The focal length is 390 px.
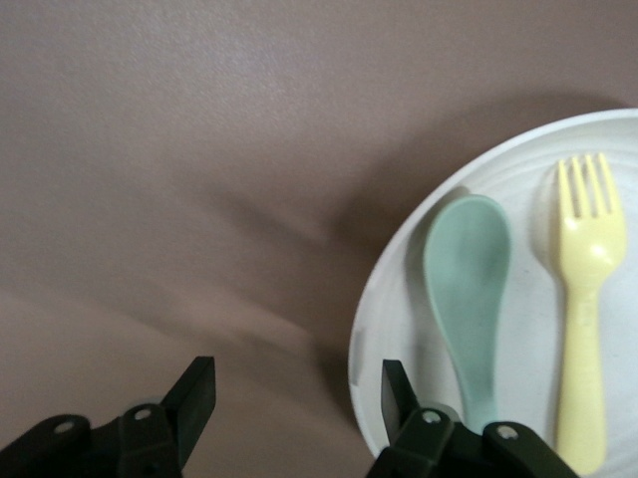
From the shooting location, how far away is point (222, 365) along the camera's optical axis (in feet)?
0.62

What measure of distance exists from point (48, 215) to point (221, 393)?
0.11 m

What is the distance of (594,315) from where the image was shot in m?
0.18

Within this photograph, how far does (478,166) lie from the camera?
0.15m

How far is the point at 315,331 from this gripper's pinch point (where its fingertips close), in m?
0.03

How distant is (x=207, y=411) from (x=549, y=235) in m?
0.16

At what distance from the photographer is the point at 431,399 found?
0.637 ft

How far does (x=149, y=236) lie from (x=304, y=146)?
79 millimetres

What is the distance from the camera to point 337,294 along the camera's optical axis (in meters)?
0.18

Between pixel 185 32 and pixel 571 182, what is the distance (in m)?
0.17

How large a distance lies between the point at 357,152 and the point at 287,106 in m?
0.03

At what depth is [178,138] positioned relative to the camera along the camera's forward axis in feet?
0.52

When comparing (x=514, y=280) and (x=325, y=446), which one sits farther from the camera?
(x=325, y=446)

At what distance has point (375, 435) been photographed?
180 mm

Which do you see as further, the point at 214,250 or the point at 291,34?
the point at 214,250

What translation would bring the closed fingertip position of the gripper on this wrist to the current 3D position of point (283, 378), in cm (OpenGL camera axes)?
(-0.9, -0.5, -2.6)

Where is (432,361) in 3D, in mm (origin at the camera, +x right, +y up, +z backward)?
(54, -58, -189)

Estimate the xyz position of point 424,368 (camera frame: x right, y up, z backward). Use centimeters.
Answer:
(5.0, -6.2, -19.0)

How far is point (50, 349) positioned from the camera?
18.3cm

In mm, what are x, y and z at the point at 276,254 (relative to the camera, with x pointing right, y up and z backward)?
(-20, -5, -174)

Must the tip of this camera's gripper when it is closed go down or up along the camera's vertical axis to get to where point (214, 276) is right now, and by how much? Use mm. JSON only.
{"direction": "up", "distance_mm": 47}

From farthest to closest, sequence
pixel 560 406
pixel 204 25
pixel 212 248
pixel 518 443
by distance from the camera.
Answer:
pixel 560 406 > pixel 212 248 > pixel 204 25 > pixel 518 443

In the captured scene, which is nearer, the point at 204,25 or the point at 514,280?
the point at 204,25

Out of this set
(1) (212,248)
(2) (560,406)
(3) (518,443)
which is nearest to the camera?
(3) (518,443)

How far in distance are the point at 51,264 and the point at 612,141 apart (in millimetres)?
248

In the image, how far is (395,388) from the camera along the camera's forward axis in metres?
0.13

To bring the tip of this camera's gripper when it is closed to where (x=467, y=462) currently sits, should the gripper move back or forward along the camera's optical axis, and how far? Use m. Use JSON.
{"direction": "back", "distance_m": 0.063}
